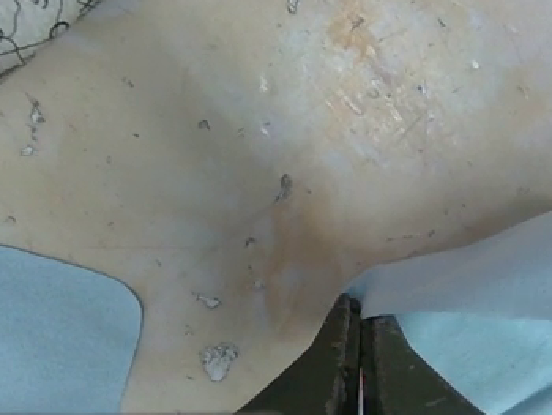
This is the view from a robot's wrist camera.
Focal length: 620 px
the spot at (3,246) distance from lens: 5.3 inches
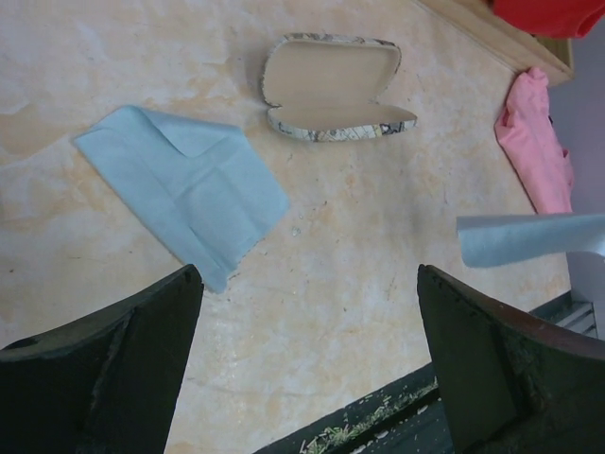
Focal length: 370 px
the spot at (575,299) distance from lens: 28.6 inches
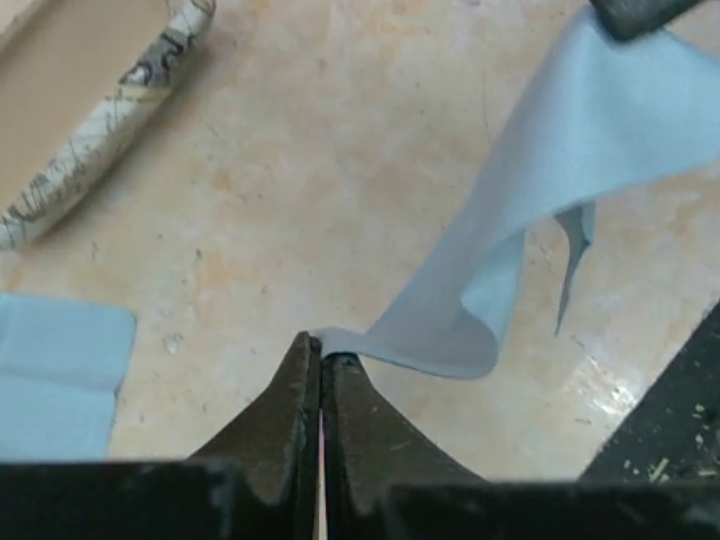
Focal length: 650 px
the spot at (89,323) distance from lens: 11.7 inches
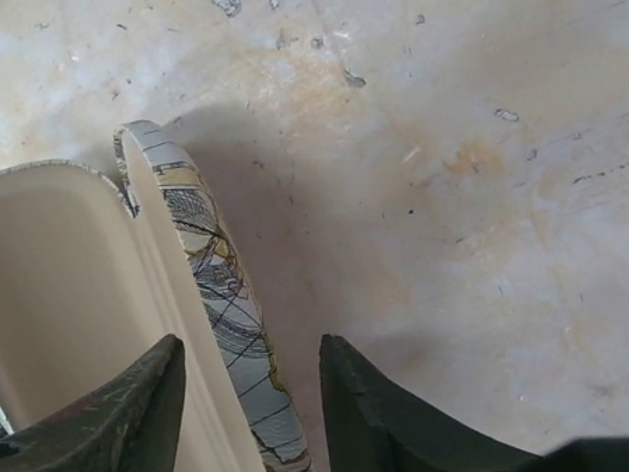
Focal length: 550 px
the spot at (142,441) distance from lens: 3.4 inches
